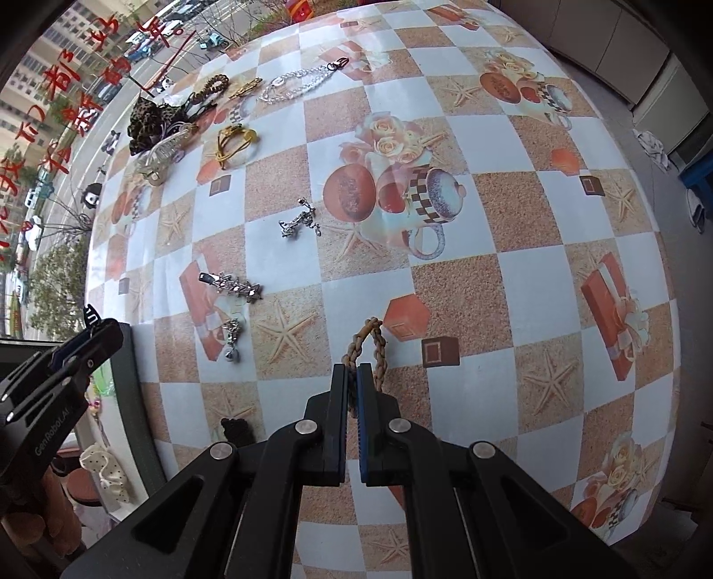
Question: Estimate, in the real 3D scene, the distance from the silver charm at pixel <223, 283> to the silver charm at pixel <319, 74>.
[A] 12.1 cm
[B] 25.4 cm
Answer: B

